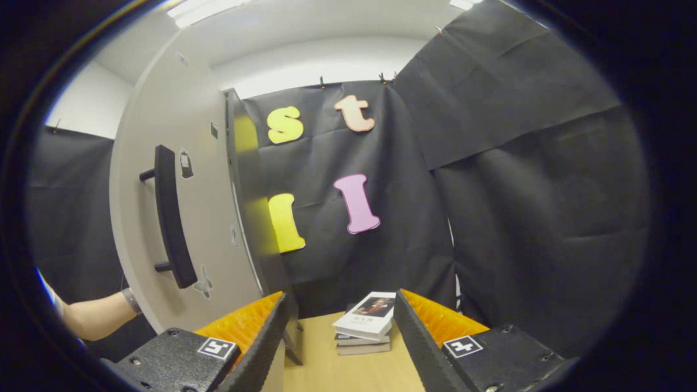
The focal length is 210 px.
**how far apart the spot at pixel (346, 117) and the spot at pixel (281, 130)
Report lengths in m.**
0.342 m

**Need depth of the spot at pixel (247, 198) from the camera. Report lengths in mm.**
456 mm

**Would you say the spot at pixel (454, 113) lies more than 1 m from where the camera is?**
No

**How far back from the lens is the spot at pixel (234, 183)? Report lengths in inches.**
16.6 in

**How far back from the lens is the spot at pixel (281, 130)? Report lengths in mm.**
994 mm

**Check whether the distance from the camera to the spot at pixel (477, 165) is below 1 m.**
Yes

